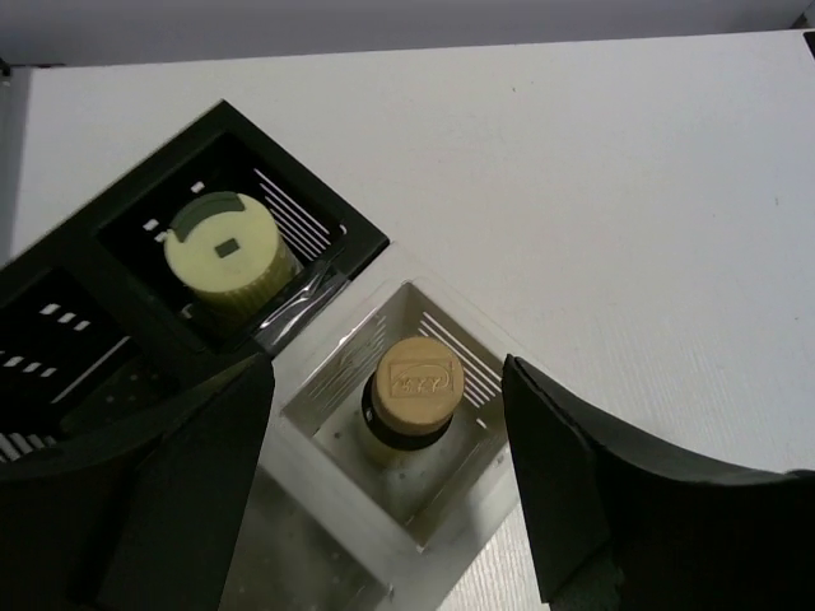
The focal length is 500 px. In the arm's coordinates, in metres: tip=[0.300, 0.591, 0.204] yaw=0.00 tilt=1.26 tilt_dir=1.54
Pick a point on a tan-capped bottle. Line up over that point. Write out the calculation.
Tan-capped bottle: at (418, 381)
Where the gripper would land: (386, 368)
Error right in the image ≈ 0.010 m
Error up in the image ≈ -0.004 m
Image right, in the arm's axes = (cos(yaw), sin(yaw)) = (cos(0.00), sin(0.00)) = (1.000, 0.000)
Image up, in the arm's axes = (-sin(yaw), cos(yaw)) = (0.000, 1.000)
Move = error right × image right + error up × image up = 0.010 × (1.000, 0.000) + (-0.004) × (0.000, 1.000) = (0.010, -0.004) m
Target = tip + move = (0.300, 0.591) + (0.010, -0.004) = (0.310, 0.587) m
Length of the move = √(0.010² + (-0.004)²) = 0.011 m
Lined up already (within 0.02 m)? 0.011 < 0.02, so yes
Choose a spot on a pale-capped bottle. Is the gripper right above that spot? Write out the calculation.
Pale-capped bottle: at (223, 248)
Where the gripper would land: (386, 368)
Error right in the image ≈ -0.066 m
Error up in the image ≈ 0.060 m
Image right, in the arm's axes = (cos(yaw), sin(yaw)) = (cos(0.00), sin(0.00)) = (1.000, 0.000)
Image up, in the arm's axes = (-sin(yaw), cos(yaw)) = (0.000, 1.000)
Move = error right × image right + error up × image up = -0.066 × (1.000, 0.000) + 0.060 × (0.000, 1.000) = (-0.066, 0.060) m
Target = tip + move = (0.300, 0.591) + (-0.066, 0.060) = (0.234, 0.651) m
Length of the move = √((-0.066)² + 0.060²) = 0.089 m
Lined up (within 0.02 m)? 0.089 ≥ 0.02, so no
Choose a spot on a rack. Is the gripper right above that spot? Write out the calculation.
Rack: at (312, 178)
Where the gripper would land: (386, 368)
Error right in the image ≈ -0.033 m
Error up in the image ≈ 0.098 m
Image right, in the arm's axes = (cos(yaw), sin(yaw)) = (cos(0.00), sin(0.00)) = (1.000, 0.000)
Image up, in the arm's axes = (-sin(yaw), cos(yaw)) = (0.000, 1.000)
Move = error right × image right + error up × image up = -0.033 × (1.000, 0.000) + 0.098 × (0.000, 1.000) = (-0.033, 0.098) m
Target = tip + move = (0.300, 0.591) + (-0.033, 0.098) = (0.267, 0.689) m
Length of the move = √((-0.033)² + 0.098²) = 0.103 m
Lined up (within 0.02 m)? 0.103 ≥ 0.02, so no
